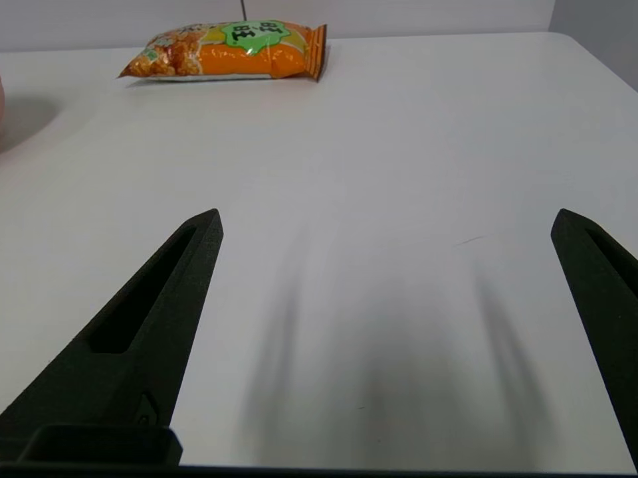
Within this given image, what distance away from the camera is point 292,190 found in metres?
0.31

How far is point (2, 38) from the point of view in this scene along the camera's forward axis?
2.090ft

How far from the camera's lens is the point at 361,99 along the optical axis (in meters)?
0.43

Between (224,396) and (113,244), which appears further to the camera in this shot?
(113,244)

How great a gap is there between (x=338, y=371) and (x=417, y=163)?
18.8cm

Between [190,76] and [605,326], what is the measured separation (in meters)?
0.49

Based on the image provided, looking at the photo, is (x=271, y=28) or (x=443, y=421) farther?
(x=271, y=28)

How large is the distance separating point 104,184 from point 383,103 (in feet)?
0.84

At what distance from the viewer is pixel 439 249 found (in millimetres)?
249

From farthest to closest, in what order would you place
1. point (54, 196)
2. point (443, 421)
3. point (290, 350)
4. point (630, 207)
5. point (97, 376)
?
point (54, 196) > point (630, 207) > point (290, 350) > point (443, 421) > point (97, 376)

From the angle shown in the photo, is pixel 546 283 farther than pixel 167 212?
No

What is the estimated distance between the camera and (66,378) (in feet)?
0.25

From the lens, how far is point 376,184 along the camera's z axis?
307 millimetres

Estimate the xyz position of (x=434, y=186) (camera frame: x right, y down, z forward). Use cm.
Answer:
(8.2, -3.7, 29.9)

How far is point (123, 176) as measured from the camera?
34.8cm

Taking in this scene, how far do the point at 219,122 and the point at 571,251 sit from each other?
0.36 m

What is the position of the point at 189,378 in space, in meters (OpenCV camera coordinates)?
(-0.059, 0.064, 0.201)

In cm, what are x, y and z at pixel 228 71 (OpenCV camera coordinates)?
(-9.9, -18.5, 47.9)

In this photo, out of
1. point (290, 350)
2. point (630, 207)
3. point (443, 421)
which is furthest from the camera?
point (630, 207)

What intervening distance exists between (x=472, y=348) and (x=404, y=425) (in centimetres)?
5.1

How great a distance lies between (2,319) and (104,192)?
12.1cm

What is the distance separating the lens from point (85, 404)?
0.07 m

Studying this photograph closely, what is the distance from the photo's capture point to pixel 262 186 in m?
0.32
